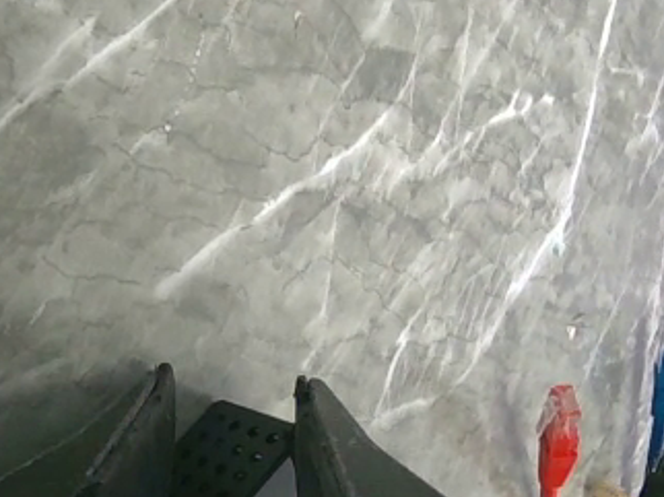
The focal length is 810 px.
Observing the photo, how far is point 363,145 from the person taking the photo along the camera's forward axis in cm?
19.7

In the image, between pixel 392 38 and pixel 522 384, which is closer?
pixel 392 38

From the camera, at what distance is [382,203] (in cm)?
20.5

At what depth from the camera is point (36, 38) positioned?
0.419 feet

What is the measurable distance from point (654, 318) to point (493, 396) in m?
0.15

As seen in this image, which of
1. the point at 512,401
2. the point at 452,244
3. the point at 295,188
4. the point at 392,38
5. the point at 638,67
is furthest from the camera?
the point at 638,67

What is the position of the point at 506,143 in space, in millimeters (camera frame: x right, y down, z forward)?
(52, -31, 251)

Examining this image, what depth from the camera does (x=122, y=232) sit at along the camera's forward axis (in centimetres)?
14.4

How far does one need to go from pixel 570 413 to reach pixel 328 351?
0.468 feet

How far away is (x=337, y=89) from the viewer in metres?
0.19

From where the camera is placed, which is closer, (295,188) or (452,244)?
(295,188)

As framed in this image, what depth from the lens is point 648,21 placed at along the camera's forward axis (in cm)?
32.9

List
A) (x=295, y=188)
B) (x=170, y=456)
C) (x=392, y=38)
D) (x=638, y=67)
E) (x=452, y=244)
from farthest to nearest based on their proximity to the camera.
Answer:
1. (x=638, y=67)
2. (x=452, y=244)
3. (x=392, y=38)
4. (x=295, y=188)
5. (x=170, y=456)

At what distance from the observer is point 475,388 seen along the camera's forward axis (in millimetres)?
253

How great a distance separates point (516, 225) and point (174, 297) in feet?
0.46

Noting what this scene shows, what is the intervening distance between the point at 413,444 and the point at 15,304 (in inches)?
5.23

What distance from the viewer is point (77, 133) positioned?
0.443ft

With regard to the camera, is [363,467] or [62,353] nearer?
[363,467]

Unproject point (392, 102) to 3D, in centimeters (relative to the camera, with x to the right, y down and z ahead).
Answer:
(1.5, -3.6, 20.4)

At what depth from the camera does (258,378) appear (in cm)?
17.6

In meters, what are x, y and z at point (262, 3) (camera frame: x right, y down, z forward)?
(-0.014, -0.050, 0.166)

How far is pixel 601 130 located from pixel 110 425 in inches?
9.64

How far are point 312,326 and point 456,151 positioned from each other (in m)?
0.07
